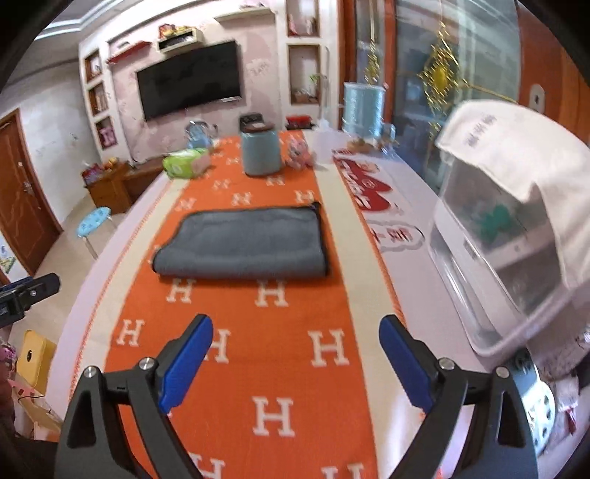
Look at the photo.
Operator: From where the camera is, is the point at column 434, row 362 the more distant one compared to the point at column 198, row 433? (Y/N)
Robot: N
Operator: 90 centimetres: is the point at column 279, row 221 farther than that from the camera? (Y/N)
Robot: N
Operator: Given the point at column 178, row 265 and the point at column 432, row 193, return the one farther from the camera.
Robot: the point at column 432, row 193
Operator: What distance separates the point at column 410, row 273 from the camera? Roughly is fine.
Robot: about 34 centimetres
